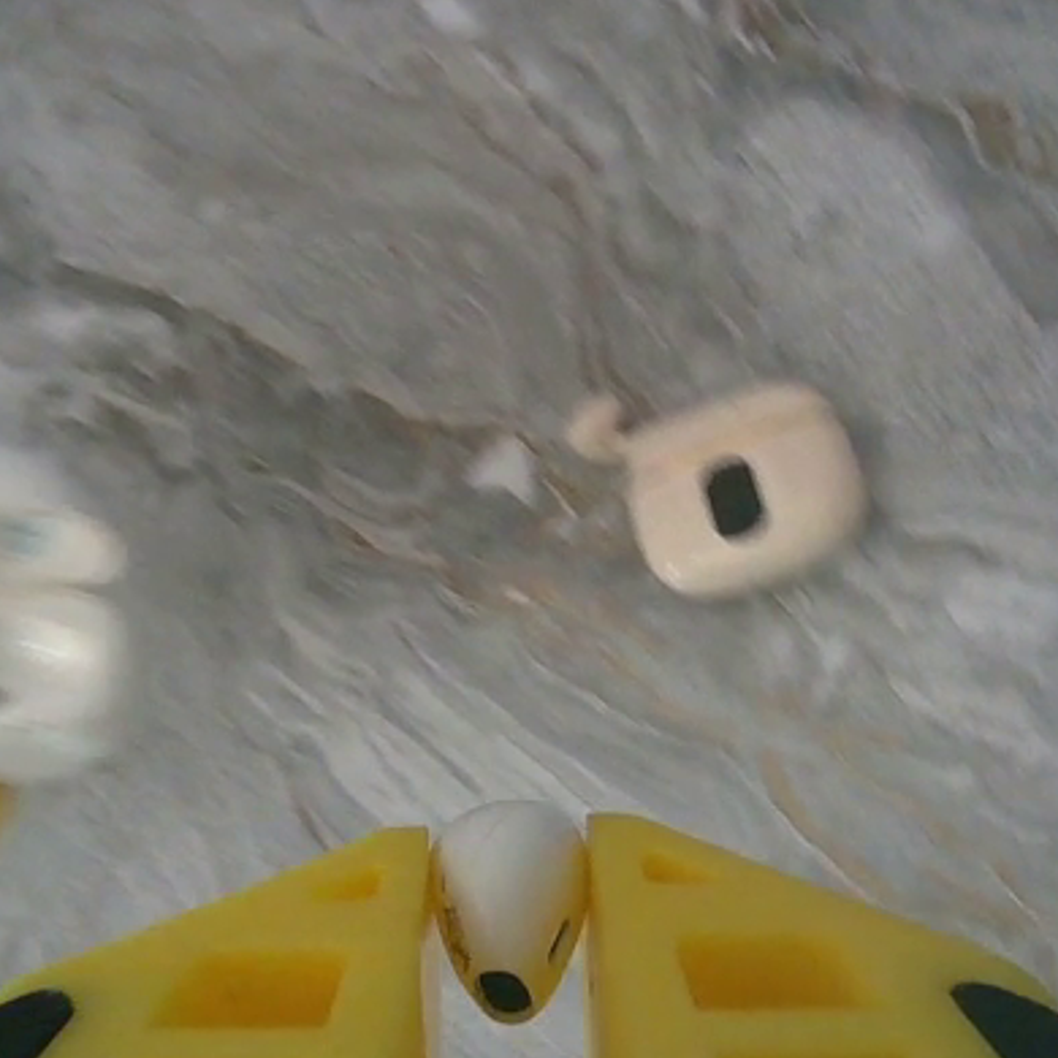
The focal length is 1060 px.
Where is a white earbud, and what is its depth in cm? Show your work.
Pixel: (503, 912)
Edge pixels: (510, 801), (510, 1024)
Span in pixels = 1024 - 801 = 223 px
Physical span ≈ 1.7 cm
Distance from the camera = focal length * physical span / span in pixels = 1060 * 1.7 / 223 = 8.1 cm
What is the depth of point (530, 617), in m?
0.282
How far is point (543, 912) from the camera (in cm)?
8.1
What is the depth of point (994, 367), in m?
0.244
